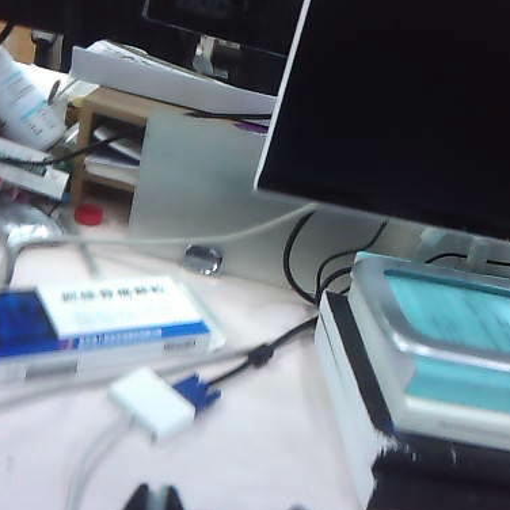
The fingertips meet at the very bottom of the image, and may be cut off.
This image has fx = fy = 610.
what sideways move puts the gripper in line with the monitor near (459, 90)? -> right by 16.6 cm
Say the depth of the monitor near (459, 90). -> approximately 41.0 cm
